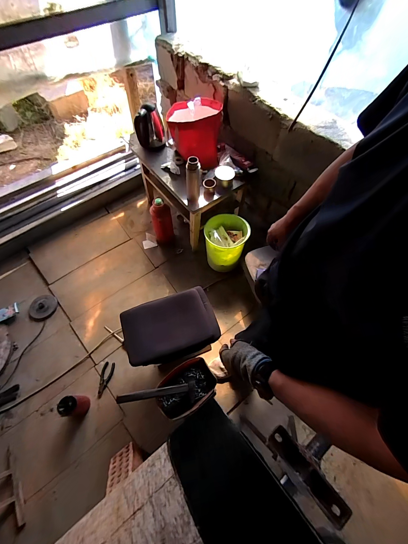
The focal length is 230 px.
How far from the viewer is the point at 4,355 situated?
1210mm

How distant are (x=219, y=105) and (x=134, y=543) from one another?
163.0 cm

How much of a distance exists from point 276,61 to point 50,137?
6.166 ft

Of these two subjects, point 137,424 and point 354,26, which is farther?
point 137,424

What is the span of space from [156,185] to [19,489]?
1.595 meters

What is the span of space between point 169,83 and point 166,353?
162.6 cm

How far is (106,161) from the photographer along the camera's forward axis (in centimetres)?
162.4

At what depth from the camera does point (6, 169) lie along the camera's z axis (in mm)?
1908

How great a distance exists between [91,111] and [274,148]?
2.061 meters

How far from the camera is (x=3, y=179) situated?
187.4cm

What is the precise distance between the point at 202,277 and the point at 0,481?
127.8 centimetres

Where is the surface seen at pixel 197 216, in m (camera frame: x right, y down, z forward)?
(-0.034, -0.300, 1.267)

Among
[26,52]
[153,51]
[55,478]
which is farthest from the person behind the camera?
[153,51]

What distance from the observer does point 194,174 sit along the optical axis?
105.8 cm

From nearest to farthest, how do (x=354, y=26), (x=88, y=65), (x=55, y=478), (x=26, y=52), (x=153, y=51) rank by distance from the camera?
(x=354, y=26)
(x=55, y=478)
(x=26, y=52)
(x=88, y=65)
(x=153, y=51)

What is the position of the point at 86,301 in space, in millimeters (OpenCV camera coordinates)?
(-689, 174, 1368)

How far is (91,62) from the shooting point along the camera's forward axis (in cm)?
135.2

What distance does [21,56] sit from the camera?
46.23 inches

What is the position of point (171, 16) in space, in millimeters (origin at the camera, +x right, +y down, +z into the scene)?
(-191, -1500, 1373)

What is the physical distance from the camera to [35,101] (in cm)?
205.4

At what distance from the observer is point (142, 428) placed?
42.58 inches

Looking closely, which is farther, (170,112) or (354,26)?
(170,112)

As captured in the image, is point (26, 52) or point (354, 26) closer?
point (354, 26)
